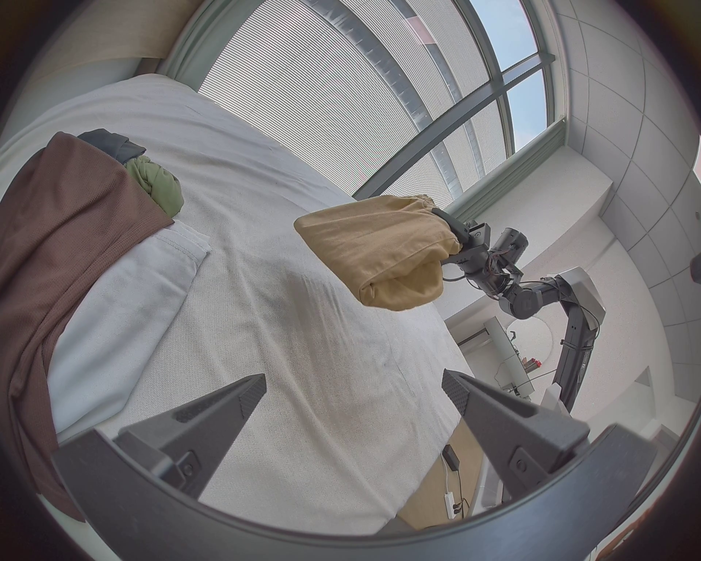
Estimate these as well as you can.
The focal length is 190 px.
Input: Camera-to-pixel [233, 374] range? Tell me briefly.
Output: 18.8 cm from the camera.
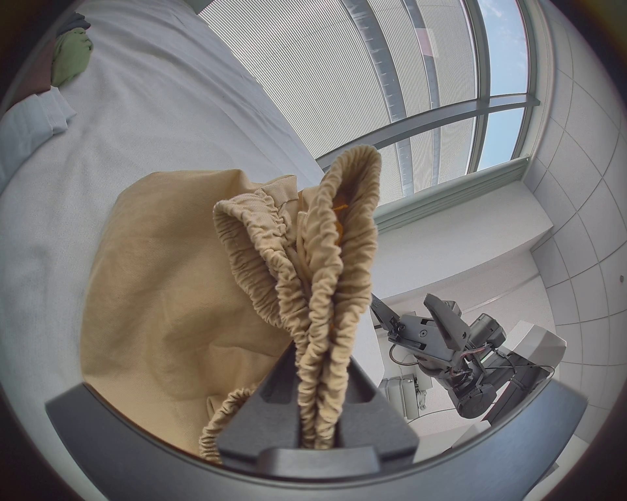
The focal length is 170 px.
Input: Camera-to-pixel [394, 259] range? Tell me briefly.
Output: 184.6 cm from the camera.
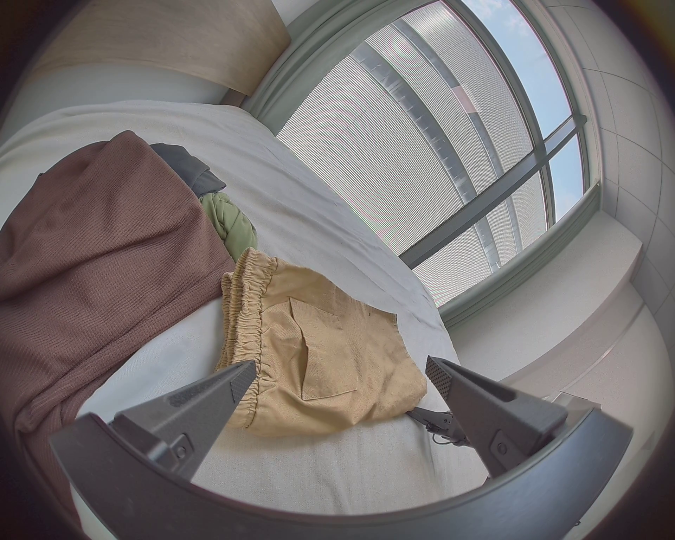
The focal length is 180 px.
Input: Camera-to-pixel [295, 378] range? Tell me briefly.
Output: 16.4 cm from the camera.
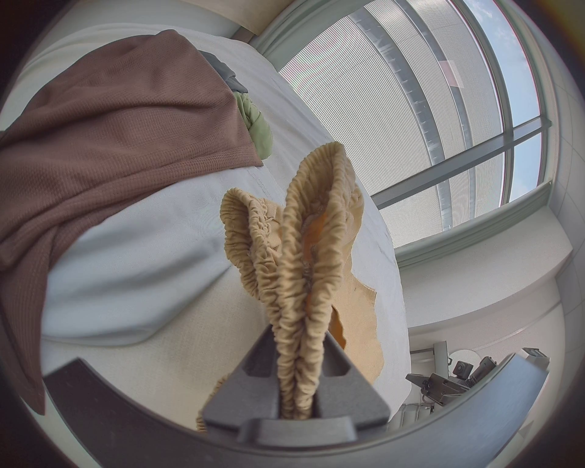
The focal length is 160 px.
Input: Camera-to-pixel [422, 272] range? Tell me briefly.
Output: 162.2 cm from the camera.
